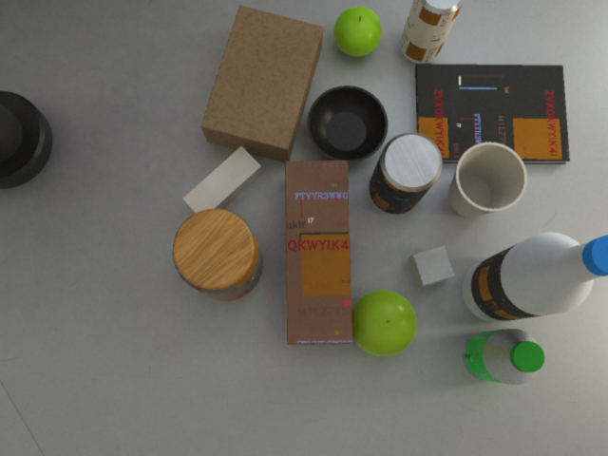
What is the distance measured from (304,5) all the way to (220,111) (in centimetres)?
20.6

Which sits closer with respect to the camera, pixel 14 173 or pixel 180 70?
pixel 14 173

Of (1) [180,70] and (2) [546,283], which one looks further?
(1) [180,70]

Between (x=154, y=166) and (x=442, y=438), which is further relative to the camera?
(x=154, y=166)

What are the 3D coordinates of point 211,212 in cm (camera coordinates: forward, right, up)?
(67.2, -9.5, 1.6)

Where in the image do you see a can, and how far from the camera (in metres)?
(405, 173), 0.691 metres

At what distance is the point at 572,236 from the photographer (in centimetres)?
80.5

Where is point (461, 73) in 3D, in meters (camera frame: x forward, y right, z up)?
(0.829, 0.200, 0.196)

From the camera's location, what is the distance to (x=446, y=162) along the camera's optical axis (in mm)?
820

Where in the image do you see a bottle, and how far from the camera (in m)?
(503, 356), 0.657 m

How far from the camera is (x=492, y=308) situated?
2.311 feet

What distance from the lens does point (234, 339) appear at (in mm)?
777

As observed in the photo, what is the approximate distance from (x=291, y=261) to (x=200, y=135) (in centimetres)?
21.7

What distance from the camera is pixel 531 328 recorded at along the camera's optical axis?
0.783 metres

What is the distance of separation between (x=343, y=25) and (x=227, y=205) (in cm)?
26.3

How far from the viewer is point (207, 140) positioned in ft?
2.665

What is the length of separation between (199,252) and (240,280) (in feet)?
0.172

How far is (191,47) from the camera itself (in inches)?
33.29

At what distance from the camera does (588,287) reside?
578mm
